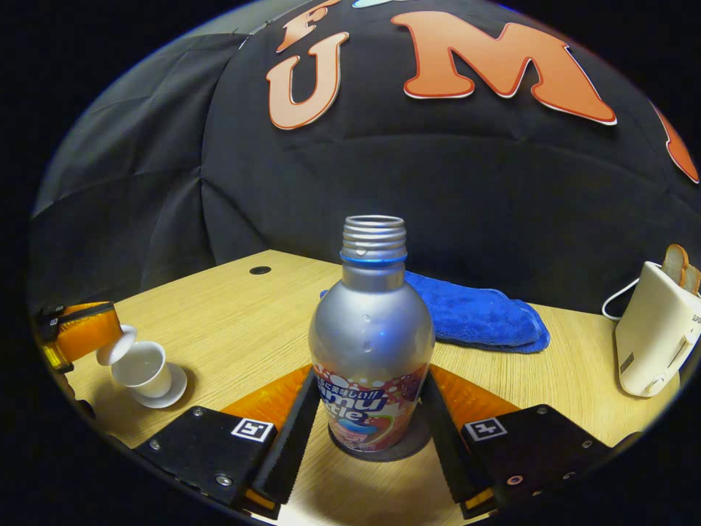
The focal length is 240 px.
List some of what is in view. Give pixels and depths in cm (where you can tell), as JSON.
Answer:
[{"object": "cup", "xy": [142, 365]}, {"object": "blue towel", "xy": [483, 315], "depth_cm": 26.4}, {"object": "toaster", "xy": [658, 336]}, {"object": "worktop", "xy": [228, 321], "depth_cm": 31.9}, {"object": "bottle", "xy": [372, 328], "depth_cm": 8.6}, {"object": "dark coaster", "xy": [410, 442], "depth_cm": 12.5}]

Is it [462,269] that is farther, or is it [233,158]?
[233,158]

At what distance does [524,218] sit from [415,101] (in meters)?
0.25

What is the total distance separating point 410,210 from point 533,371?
12.67 inches

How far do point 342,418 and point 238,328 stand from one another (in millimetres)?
257

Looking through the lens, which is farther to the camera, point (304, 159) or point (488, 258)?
point (304, 159)

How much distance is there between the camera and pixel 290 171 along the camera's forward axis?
1.533ft

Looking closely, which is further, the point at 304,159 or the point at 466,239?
the point at 304,159

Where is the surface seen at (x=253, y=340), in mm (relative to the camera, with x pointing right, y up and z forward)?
(-132, -115, 281)

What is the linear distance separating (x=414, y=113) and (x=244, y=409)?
40.9cm

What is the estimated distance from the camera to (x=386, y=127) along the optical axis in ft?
1.03

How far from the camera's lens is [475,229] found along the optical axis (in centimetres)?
31.0

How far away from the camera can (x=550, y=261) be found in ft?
0.83

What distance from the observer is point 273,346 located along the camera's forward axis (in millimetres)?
270

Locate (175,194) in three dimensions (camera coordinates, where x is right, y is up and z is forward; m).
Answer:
(-0.595, 0.262, 0.595)

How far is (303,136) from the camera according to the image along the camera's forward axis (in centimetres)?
40.9

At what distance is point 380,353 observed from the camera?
0.275ft

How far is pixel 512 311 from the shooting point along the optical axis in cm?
25.2
